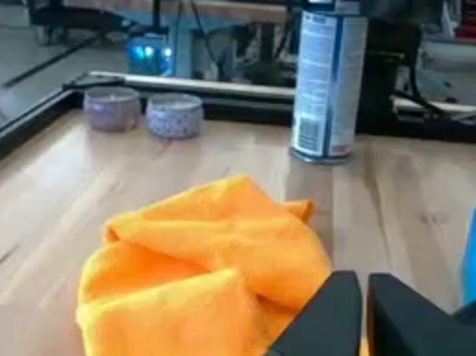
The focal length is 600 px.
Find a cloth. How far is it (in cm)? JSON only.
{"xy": [173, 334], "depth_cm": 30.6}
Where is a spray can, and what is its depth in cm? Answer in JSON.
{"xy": [332, 45], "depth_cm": 56.4}
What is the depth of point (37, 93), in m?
3.195
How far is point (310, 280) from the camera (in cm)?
36.9
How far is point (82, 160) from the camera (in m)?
0.583
